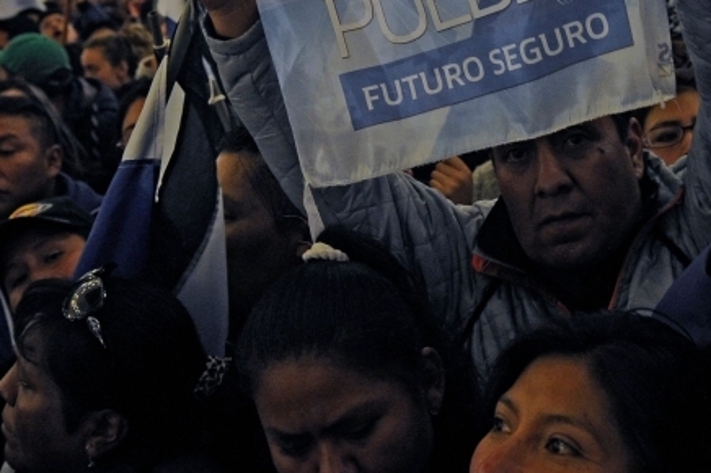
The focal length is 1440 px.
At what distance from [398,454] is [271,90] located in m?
0.75

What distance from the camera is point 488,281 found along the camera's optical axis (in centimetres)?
233

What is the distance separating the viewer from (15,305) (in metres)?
2.99

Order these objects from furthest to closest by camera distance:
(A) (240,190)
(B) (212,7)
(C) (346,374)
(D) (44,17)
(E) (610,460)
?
(D) (44,17)
(A) (240,190)
(B) (212,7)
(C) (346,374)
(E) (610,460)

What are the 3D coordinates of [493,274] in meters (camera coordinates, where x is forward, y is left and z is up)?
(2.28, -0.22, -0.06)

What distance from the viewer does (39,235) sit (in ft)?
10.2

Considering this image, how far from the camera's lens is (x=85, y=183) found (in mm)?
4134

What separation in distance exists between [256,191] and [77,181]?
1272mm

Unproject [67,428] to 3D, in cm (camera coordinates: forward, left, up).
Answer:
(238, 46, -31)

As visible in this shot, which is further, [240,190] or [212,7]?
[240,190]

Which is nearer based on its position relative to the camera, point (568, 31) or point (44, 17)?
point (568, 31)

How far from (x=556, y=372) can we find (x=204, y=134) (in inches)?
49.3

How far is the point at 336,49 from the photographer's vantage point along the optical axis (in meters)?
2.36

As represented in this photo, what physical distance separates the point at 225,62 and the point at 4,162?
1.51 metres

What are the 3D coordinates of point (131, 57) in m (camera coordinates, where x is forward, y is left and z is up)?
(6.81, 1.06, 0.84)

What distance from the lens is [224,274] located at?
2.64 m

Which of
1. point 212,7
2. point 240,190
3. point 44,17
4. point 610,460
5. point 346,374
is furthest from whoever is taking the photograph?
point 44,17

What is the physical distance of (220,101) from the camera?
2855 mm

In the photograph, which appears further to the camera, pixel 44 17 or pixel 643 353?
pixel 44 17

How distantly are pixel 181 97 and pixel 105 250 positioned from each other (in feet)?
1.05

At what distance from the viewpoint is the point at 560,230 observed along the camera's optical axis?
7.27ft

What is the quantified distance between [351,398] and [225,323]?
660 mm

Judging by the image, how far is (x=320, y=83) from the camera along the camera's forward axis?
2.36m
